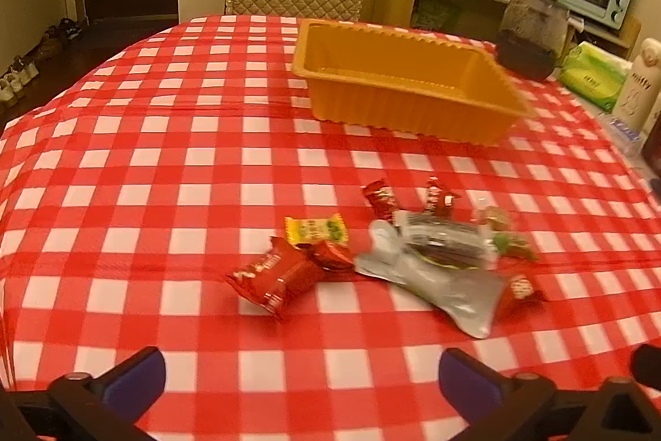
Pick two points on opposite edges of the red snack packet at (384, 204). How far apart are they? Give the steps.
Real size ≈ 3.4 cm
Endpoints: (371, 182), (392, 217)
Size in pixels = √((392 - 371)² + (217 - 182)²) = 41 px
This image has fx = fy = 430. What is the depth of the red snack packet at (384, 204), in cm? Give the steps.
Distance from the camera = focal length · real size / size in pixels = 430 · 3.4 / 41 = 35.7 cm
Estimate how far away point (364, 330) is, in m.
0.289
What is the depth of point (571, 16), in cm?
109.1
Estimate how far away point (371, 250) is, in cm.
34.1
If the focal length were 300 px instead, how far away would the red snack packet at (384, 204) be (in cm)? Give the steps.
Distance from the camera = focal length · real size / size in pixels = 300 · 3.4 / 41 = 24.9 cm
